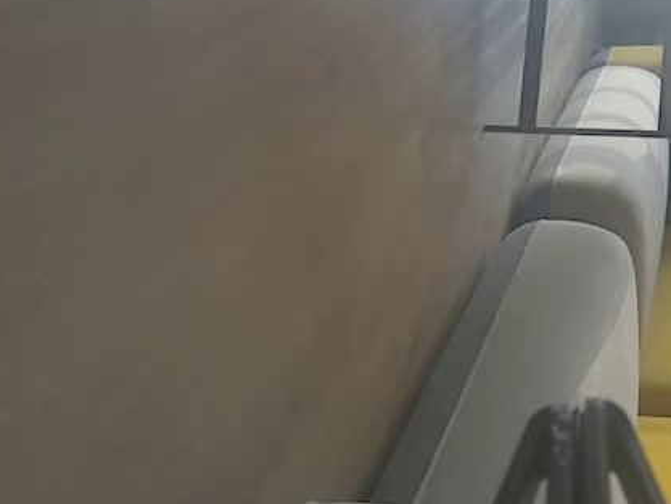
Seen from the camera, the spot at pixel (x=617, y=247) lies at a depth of 1.72m.
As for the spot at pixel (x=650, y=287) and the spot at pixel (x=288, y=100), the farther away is the spot at pixel (x=650, y=287).
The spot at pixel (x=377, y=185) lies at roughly 1.27m from the camera.
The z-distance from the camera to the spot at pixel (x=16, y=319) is 0.68m.
